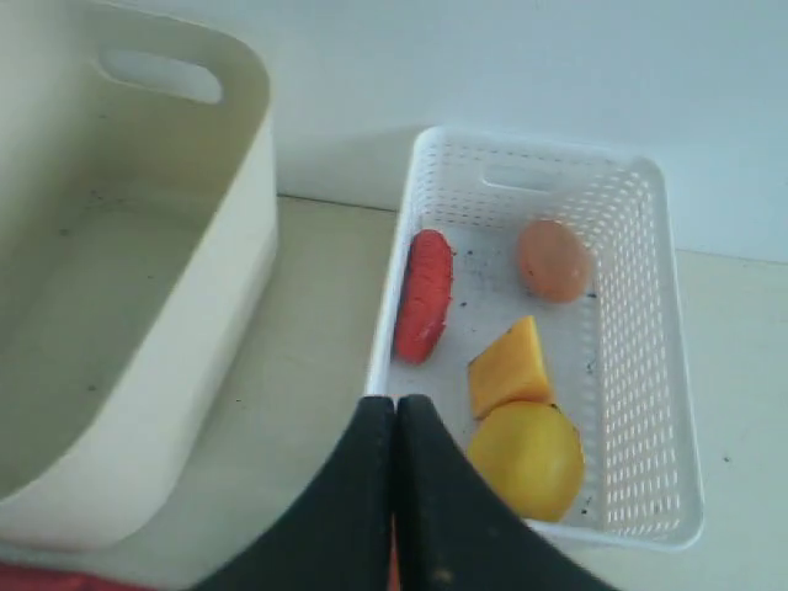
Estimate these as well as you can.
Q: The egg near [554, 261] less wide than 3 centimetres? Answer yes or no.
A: No.
